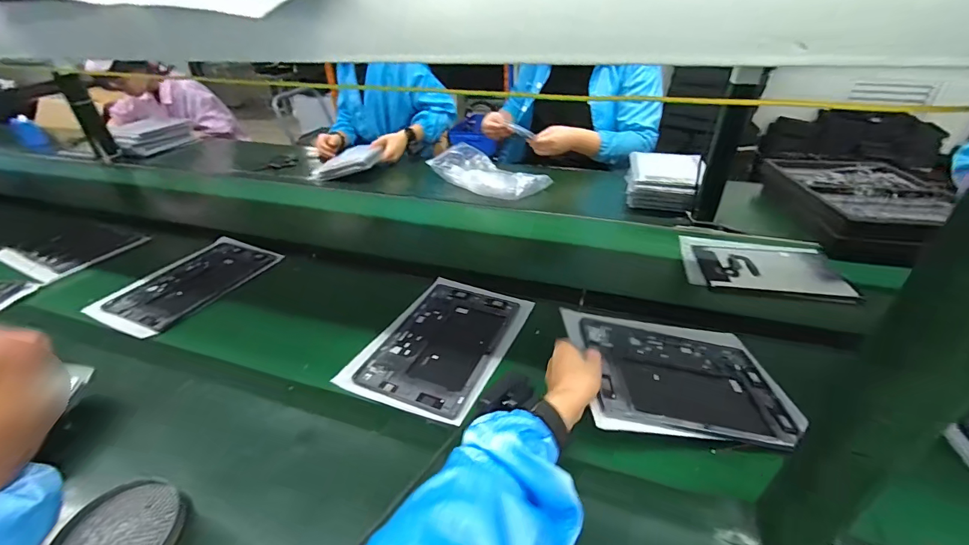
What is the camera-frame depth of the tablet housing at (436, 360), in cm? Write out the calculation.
Opposite edges: (470, 290), (404, 402)
Real size across the view ≈ 20.7 cm
Size in the image = √((470 − 404)² + (402 − 290)²) = 130 px
Focal length ≈ 410 px
Depth = focal length × real size ÷ size in the image = 410 × 20.7 ÷ 130 = 65.3 cm
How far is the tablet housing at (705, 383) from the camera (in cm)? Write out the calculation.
Opposite edges: (600, 391), (802, 431)
Real size across the view ≈ 27.0 cm
Size in the image = √((802 − 600)² + (431 − 391)²) = 206 px
Depth = focal length × real size ÷ size in the image = 410 × 27.0 ÷ 206 = 53.7 cm
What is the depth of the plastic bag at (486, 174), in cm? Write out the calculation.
Opposite edges: (426, 161), (552, 182)
Real size across the view ≈ 37.5 cm
Size in the image = √((552 − 426)² + (182 − 161)²) = 128 px
Depth = focal length × real size ÷ size in the image = 410 × 37.5 ÷ 128 = 120.1 cm
